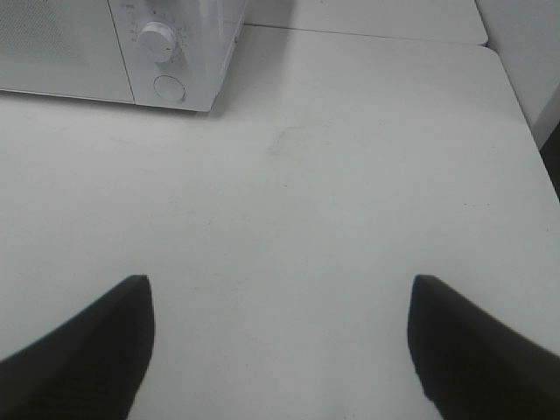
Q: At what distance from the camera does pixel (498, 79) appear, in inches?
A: about 25 inches
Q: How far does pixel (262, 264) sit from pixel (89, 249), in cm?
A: about 16 centimetres
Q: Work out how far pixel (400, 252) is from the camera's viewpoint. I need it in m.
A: about 0.42 metres
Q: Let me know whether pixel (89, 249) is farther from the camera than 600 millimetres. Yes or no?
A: no
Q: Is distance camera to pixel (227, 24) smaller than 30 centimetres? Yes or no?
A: no
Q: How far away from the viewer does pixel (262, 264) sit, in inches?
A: about 16 inches
